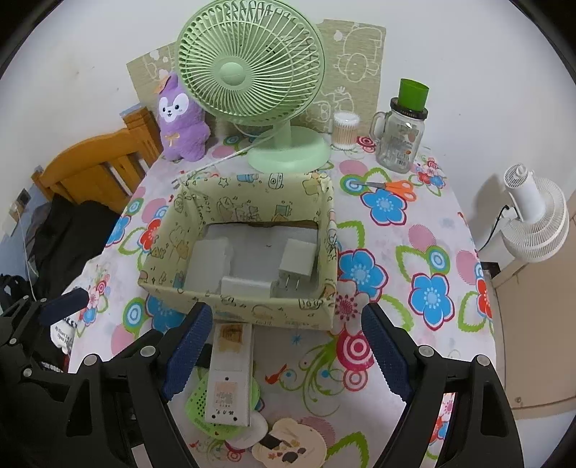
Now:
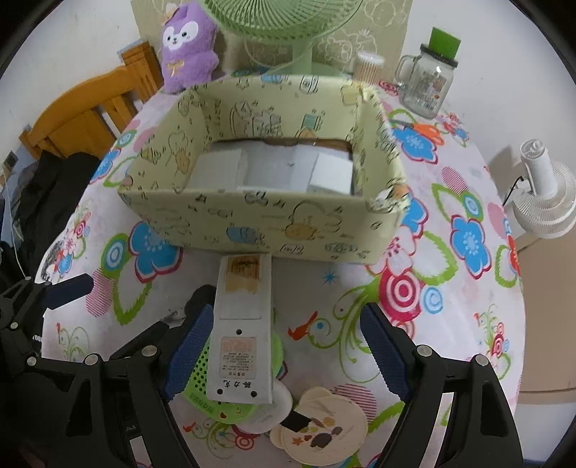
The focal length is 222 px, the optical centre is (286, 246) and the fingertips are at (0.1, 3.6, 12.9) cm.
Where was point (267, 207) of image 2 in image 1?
[236, 306]
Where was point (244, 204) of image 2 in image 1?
[221, 304]
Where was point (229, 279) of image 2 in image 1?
[221, 342]
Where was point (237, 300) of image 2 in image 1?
[226, 357]
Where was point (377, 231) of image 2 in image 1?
[313, 317]
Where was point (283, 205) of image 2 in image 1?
[245, 306]
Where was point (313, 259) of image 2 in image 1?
[282, 327]
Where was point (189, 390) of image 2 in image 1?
[194, 415]
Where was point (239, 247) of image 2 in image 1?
[228, 319]
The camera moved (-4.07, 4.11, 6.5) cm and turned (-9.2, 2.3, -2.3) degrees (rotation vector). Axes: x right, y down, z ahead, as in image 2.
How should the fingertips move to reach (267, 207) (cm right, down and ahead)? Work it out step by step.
In image 1: (236, 306)
Lens distortion: too large to triangulate
Depth by eye ≈ 11.9 cm
Right of the camera = (x - centre x) * depth / focal length = (267 - 286) * 11.9 / 222 = -1.0 cm
Down from the camera = (y - centre y) * depth / focal length = (207 - 246) * 11.9 / 222 = -2.1 cm
Offset = (right, down, depth) - fingertips = (-1.0, -2.1, 11.9) - (0.1, 3.6, 12.9) = (-1.1, -5.7, -1.0) cm
Between the fingers? no
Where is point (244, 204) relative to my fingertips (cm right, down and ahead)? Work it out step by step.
In image 1: (221, 304)
Lens distortion: too large to triangulate
Depth by eye ≈ 11.9 cm
Right of the camera = (x - centre x) * depth / focal length = (244 - 286) * 11.9 / 222 = -2.3 cm
Down from the camera = (y - centre y) * depth / focal length = (204 - 246) * 11.9 / 222 = -2.3 cm
Offset = (right, down, depth) - fingertips = (-2.3, -2.3, 11.9) - (0.1, 3.6, 12.9) = (-2.4, -5.9, -1.0) cm
Between the fingers? no
